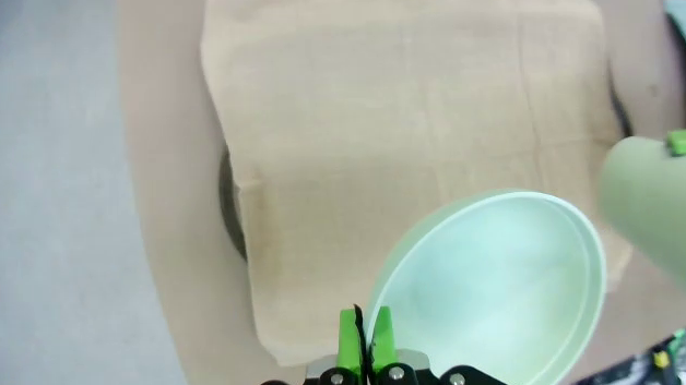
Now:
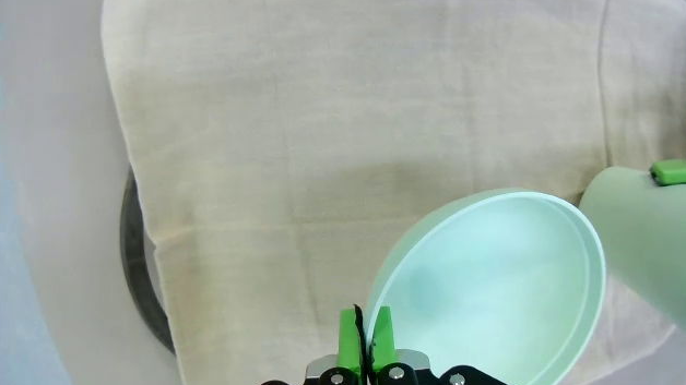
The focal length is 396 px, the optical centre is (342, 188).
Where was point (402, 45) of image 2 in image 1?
[375, 66]
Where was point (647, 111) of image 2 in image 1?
[566, 95]
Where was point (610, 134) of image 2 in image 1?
[530, 113]
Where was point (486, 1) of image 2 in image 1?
[429, 34]
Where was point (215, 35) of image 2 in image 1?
[269, 65]
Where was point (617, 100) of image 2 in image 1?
[536, 89]
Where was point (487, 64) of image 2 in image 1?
[430, 73]
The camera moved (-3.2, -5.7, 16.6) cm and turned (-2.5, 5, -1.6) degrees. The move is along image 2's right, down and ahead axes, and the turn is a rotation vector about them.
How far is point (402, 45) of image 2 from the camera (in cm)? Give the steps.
In image 1: (375, 66)
Lens distortion: too large to triangulate
Depth ≈ 22.3 cm
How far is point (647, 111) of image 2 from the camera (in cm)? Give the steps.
In image 1: (566, 95)
Lens distortion: too large to triangulate
Depth ≈ 27.4 cm
